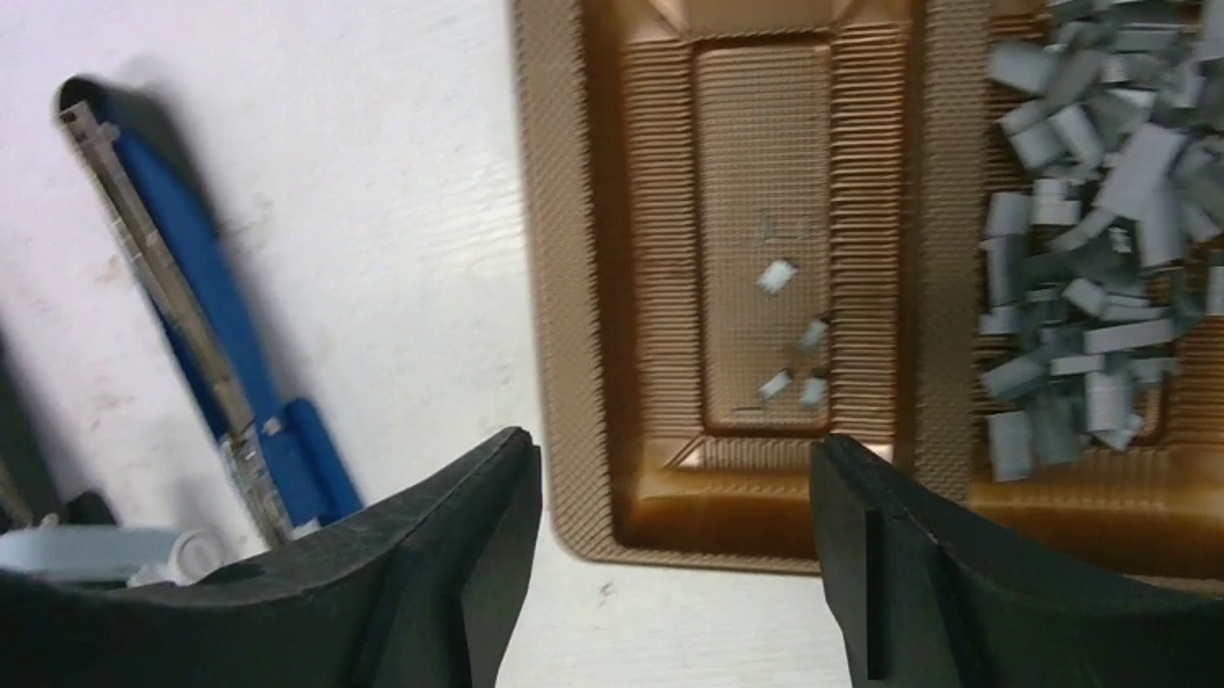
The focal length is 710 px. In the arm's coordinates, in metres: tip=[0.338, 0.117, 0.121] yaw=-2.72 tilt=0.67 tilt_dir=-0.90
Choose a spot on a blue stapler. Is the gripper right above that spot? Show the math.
Blue stapler: pixel (286, 468)
Going straight down, the gripper lands at: (736, 334)
Offset right in the image ≈ -0.176 m
Offset up in the image ≈ -0.057 m
Image right, in the arm's axes = (cos(yaw), sin(yaw)) = (cos(-2.72), sin(-2.72)) = (-0.912, -0.409)
Image up, in the arm's axes = (-sin(yaw), cos(yaw)) = (0.409, -0.912)
Move = offset right * image right + offset up * image up = -0.176 * (-0.912, -0.409) + (-0.057) * (0.409, -0.912) = (0.137, 0.124) m
Goal = tip + move = (0.338, 0.117) + (0.137, 0.124) = (0.475, 0.241) m
Length of the move = sqrt(0.137^2 + 0.124^2) = 0.185 m
Lined up (within 0.02 m)? 0.185 >= 0.02, so no
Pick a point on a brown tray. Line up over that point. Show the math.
Brown tray: pixel (762, 105)
Going straight down, the gripper lands at: (736, 334)
Offset right in the image ≈ 0.007 m
Offset up in the image ≈ 0.079 m
Image right, in the arm's axes = (cos(yaw), sin(yaw)) = (cos(-2.72), sin(-2.72)) = (-0.912, -0.409)
Image up, in the arm's axes = (-sin(yaw), cos(yaw)) = (0.409, -0.912)
Move = offset right * image right + offset up * image up = 0.007 * (-0.912, -0.409) + 0.079 * (0.409, -0.912) = (0.026, -0.075) m
Goal = tip + move = (0.338, 0.117) + (0.026, -0.075) = (0.364, 0.042) m
Length of the move = sqrt(0.026^2 + (-0.075)^2) = 0.079 m
Already lined up (within 0.02 m)? 0.079 >= 0.02, so no
